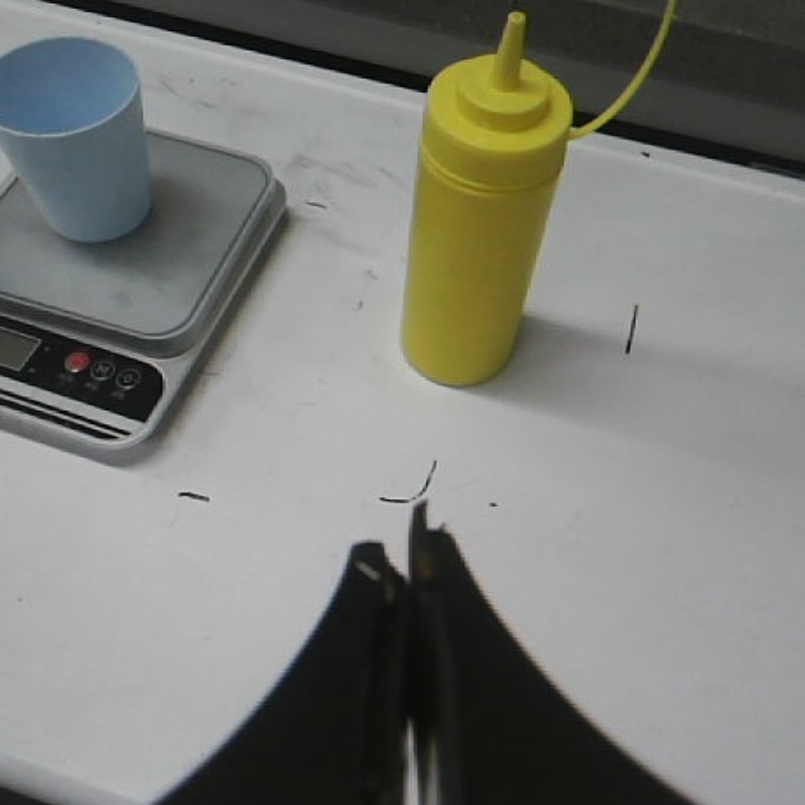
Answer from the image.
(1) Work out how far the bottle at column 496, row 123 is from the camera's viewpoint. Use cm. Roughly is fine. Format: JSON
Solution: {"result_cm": 33}
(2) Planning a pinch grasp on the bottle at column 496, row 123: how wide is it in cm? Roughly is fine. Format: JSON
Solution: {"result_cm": 6}
